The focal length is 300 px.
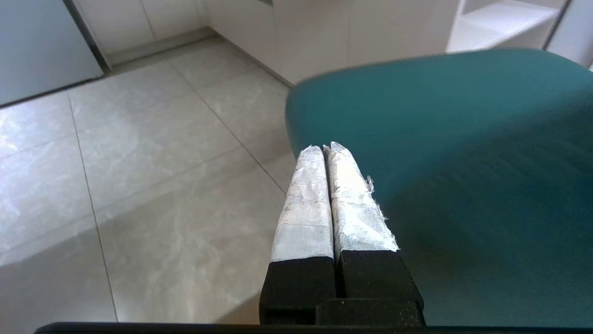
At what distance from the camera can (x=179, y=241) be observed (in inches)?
37.55

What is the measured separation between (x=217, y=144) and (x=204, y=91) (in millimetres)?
482

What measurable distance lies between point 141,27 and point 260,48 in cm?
85.8

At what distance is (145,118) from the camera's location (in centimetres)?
145.6

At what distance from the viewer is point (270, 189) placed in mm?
1092

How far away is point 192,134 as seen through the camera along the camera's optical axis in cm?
134.5

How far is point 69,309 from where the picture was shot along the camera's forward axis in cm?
81.6

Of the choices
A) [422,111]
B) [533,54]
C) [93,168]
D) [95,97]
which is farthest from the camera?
[95,97]

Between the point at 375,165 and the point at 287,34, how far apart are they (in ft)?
3.736

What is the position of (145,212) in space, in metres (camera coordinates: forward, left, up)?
(1.046, 0.531, -0.144)

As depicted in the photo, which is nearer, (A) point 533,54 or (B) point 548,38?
(A) point 533,54

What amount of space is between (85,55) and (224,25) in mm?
805

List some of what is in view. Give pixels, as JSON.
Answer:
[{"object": "teal backrest", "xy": [463, 139]}]

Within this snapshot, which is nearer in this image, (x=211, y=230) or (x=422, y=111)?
(x=422, y=111)

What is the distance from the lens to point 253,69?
5.777 feet

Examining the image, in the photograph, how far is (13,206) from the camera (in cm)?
110.1

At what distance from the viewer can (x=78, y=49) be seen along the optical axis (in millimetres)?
1647

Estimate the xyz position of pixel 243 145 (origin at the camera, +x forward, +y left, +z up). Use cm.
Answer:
(127.8, 22.8, 10.9)
